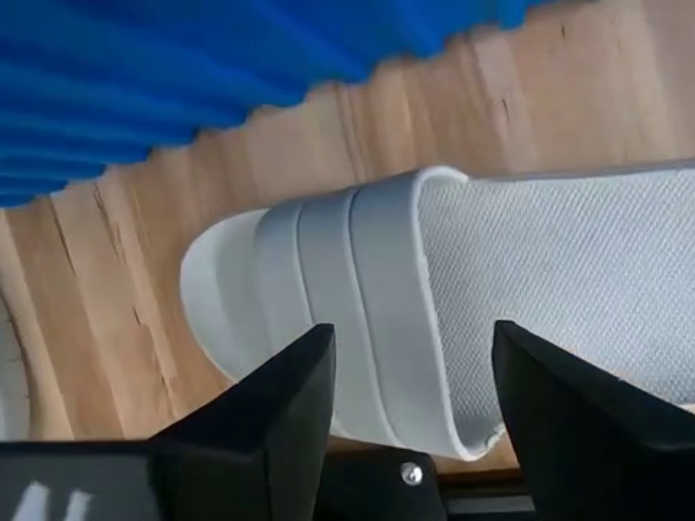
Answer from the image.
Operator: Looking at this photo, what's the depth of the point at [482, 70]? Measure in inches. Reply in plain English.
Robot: Seen from the camera, the point at [482, 70] lies at a depth of 7.1 in.
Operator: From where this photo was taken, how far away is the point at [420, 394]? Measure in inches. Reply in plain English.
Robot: The distance between the lens and the point at [420, 394] is 5.8 in.
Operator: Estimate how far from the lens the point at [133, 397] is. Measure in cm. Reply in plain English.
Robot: The camera is separated from the point at [133, 397] by 28.0 cm.
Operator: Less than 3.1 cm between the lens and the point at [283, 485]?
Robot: no
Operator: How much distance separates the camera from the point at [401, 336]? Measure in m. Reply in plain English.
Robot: From the lens, the point at [401, 336] is about 0.148 m away.
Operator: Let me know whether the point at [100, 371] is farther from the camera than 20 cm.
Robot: yes
